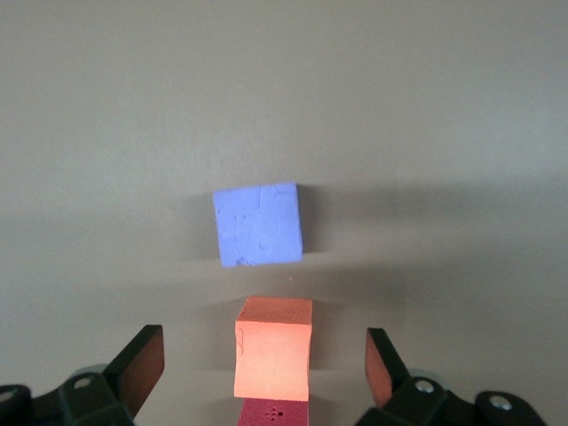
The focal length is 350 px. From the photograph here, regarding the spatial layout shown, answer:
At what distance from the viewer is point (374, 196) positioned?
12.09 inches

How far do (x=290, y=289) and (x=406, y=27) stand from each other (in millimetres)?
251

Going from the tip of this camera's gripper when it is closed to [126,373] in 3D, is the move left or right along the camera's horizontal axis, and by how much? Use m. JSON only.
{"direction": "left", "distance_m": 0.044}

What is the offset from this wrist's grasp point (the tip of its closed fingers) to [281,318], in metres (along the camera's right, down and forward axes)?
(0.006, 0.019, 0.111)

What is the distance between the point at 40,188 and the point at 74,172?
38 mm

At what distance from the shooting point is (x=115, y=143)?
12.43 inches

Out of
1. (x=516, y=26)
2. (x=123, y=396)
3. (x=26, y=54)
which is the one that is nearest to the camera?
(x=123, y=396)

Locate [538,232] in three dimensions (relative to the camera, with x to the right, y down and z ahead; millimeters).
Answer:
(222, 14, 301)

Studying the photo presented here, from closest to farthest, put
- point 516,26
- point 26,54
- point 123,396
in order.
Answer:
point 123,396 → point 516,26 → point 26,54

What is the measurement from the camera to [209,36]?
0.989 ft

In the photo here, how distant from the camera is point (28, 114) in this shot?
1.042 feet

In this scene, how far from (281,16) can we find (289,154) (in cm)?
11.9

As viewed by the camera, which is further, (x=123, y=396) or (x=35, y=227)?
(x=35, y=227)

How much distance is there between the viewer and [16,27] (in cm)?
31.0

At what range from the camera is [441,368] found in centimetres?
31.8

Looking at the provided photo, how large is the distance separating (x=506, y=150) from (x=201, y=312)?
1.023ft

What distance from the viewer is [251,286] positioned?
1.057 ft

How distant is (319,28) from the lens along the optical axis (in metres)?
0.296

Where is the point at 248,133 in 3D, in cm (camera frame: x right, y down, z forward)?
(-3.5, -7.5, 30.8)

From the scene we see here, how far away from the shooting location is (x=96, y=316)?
13.15 inches

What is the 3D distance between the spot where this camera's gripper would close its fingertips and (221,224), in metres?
0.116

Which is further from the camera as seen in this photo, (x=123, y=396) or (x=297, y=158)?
(x=297, y=158)

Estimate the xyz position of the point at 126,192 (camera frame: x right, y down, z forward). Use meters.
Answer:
(-0.150, -0.023, 0.320)

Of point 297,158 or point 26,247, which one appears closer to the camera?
point 297,158

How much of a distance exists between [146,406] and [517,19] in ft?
1.606

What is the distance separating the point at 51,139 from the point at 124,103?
8.0cm

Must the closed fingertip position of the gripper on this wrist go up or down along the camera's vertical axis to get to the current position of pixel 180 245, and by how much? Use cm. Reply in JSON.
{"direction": "up", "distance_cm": 3.5}
